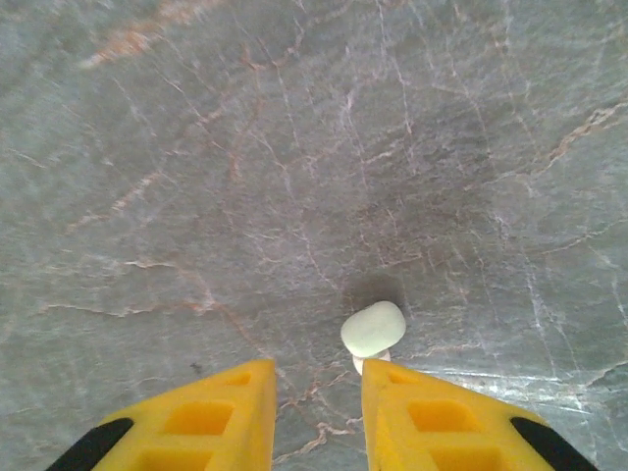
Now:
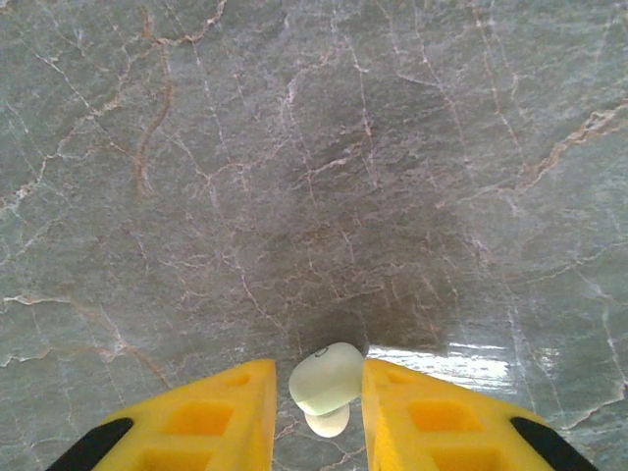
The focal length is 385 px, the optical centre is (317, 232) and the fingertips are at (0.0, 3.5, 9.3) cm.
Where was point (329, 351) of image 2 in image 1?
[375, 307]
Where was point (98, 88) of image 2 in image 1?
[206, 102]
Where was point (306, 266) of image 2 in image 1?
[358, 238]
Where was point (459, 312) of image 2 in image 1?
[485, 278]
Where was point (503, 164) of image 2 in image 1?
[520, 154]
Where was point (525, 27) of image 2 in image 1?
[535, 45]
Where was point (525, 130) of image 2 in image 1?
[537, 126]
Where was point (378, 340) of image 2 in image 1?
[416, 302]
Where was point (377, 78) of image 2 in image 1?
[416, 89]
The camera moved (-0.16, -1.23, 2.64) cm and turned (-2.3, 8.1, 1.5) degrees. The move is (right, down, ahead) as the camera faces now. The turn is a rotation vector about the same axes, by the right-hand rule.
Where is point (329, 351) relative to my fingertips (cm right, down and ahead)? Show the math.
Match in image 1: (375, 307)
Lens distortion: small
With the camera's turn undone = (375, 307) rotated by (2.3, -8.1, -1.5) degrees = (322, 289)
Parallax in y = 289 - 351 = -62 px
Pixels from centre = 289 - 232 = 57 px
Depth = (focal length · move down - pixels from centre · move ahead) / parallax = (385 · (-1.23) - 57 · 2.64) / (-62) = (-473.55 - 150.48) / (-62) = -624.03 / (-62) = 10.1 cm
Right of the camera = (x - centre x) · depth / focal length = (329 - 317) · 10.1 / 385 = 0.3 cm
Down from the camera = (y - centre y) · depth / focal length = (351 - 232) · 10.1 / 385 = 3.1 cm
From the fingertips = (right, down, depth) - fingertips = (0.3, 3.1, 10.1) - (0.0, 3.5, 9.3) = (0.3, -0.4, 0.8) cm
Between the fingers? maybe
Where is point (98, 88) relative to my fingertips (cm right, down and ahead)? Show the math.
Match in image 1: (206, 102)
Lens distortion: small
With the camera's turn undone = (206, 102) rotated by (2.3, -8.1, -1.5) degrees = (138, 81)
Parallax in x = 138 - 98 = 40 px
Pixels from centre = 138 - 317 = -179 px
Depth = (focal length · move right - pixels from centre · move ahead) / parallax = (385 · (-0.16) - (-179) · 2.64) / 40 = (-61.6 - (-472.56)) / 40 = 410.96 / 40 = 10.3 cm
Right of the camera = (x - centre x) · depth / focal length = (98 - 317) · 10.3 / 385 = -5.9 cm
Down from the camera = (y - centre y) · depth / focal length = (88 - 232) · 10.3 / 385 = -3.9 cm
From the fingertips = (right, down, depth) - fingertips = (-5.9, -3.9, 10.3) - (0.0, 3.5, 9.3) = (-5.9, -7.4, 1.0) cm
Between the fingers? no
